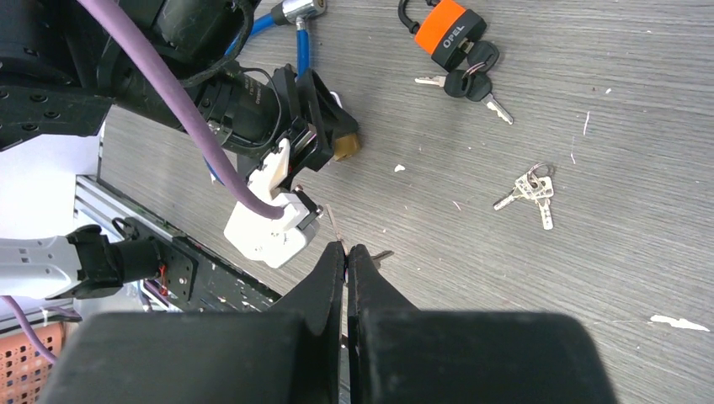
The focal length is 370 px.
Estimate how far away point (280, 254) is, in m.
0.23
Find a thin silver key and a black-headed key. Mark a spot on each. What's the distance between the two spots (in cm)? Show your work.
Thin silver key: pixel (489, 101), depth ~ 29.7 cm
Black-headed key: pixel (455, 82), depth ~ 30.5 cm
Gap in the image plane ~ 3.2 cm
Depth gap = 30.5 - 29.7 = 0.8 cm
Distance = sqrt(gap in the image plane**2 + depth gap**2) = sqrt(3.2**2 + 0.8**2) = 3.3 cm
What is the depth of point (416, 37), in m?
0.31
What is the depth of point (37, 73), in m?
0.16
